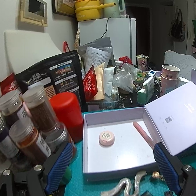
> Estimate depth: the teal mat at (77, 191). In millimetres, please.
Close to 244mm.
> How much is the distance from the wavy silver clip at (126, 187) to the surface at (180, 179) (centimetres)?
I'd say 22.1cm.
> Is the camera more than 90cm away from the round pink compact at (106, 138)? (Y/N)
N
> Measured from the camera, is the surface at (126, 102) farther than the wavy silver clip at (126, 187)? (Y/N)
Y
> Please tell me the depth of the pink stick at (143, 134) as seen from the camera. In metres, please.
About 0.369m from the camera.
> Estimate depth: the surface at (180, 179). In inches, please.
It's 2.0in away.
